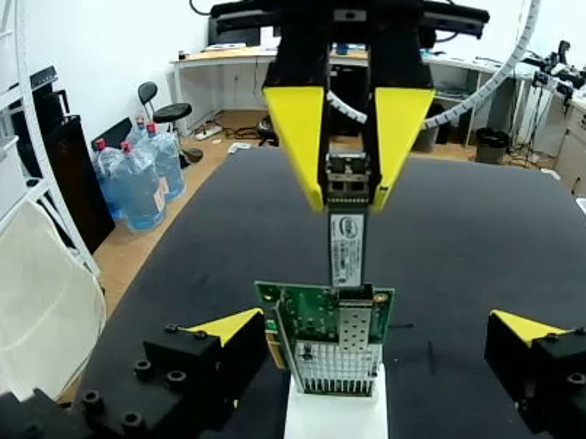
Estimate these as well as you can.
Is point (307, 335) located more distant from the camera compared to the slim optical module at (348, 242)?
Yep.
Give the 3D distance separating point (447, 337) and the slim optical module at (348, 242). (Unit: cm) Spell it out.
Twenty-one centimetres.
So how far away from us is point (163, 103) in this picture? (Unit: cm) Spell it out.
Two hundred forty-two centimetres.
